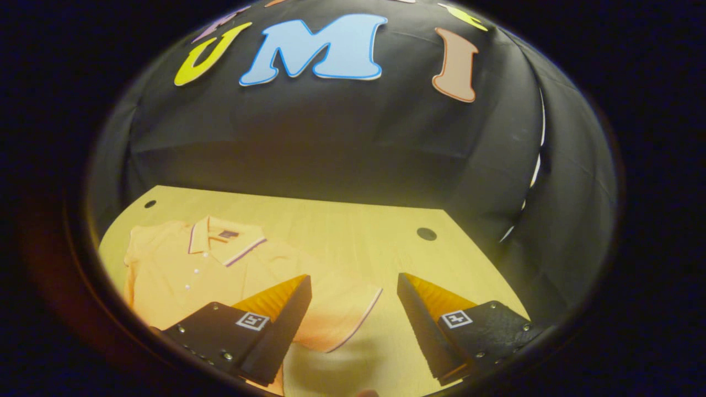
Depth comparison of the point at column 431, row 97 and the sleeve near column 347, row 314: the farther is the point at column 431, row 97.
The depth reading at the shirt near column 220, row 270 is 209 mm.
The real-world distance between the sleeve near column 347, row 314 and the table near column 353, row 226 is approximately 226 mm.
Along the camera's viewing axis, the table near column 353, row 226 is 394 mm out.
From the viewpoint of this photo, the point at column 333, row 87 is 310 mm away.
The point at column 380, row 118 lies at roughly 362 mm from the camera.
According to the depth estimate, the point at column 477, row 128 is 367 mm from the camera.
